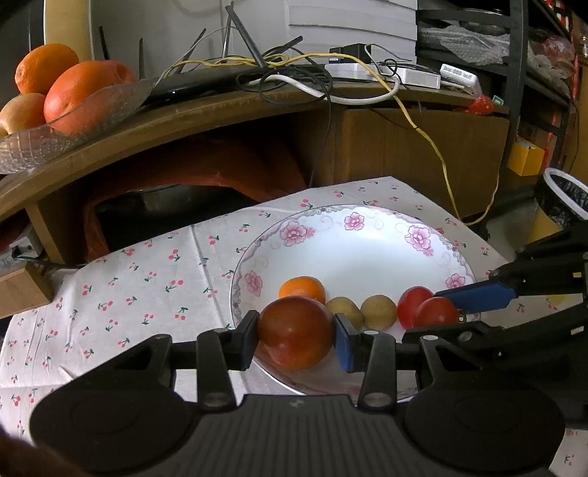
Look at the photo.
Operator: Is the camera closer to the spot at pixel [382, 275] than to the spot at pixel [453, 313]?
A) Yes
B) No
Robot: B)
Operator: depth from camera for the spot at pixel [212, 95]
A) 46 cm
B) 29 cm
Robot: B)
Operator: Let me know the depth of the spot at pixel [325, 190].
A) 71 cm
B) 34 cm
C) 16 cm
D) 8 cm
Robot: B)
